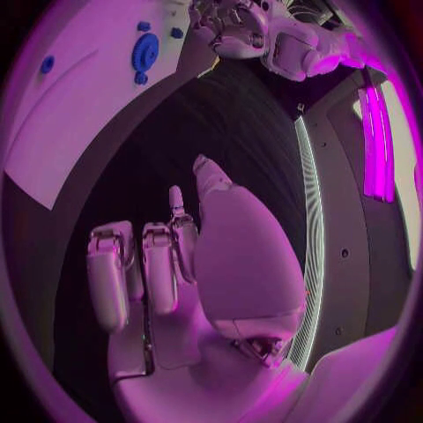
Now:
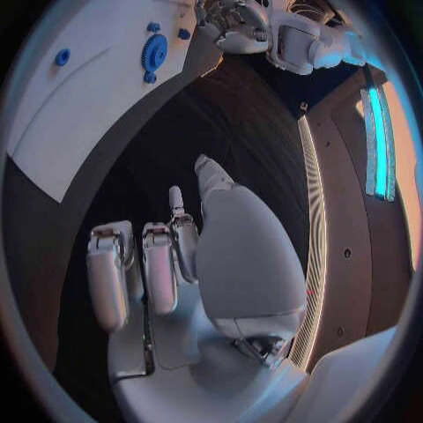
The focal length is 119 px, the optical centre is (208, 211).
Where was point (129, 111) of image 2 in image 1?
[121, 111]
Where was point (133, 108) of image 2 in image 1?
[126, 109]
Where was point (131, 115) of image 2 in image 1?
[124, 115]
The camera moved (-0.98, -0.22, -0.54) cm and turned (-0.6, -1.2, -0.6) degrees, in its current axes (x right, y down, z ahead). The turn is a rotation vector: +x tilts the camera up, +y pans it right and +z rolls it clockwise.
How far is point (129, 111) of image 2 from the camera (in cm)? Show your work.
Same point in image 1: (121, 111)
Lens distortion: too large to triangulate
Estimated depth ≈ 17.8 cm
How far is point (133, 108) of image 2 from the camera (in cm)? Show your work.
Same point in image 1: (126, 109)
Lens distortion: too large to triangulate
Estimated depth ≈ 18.6 cm
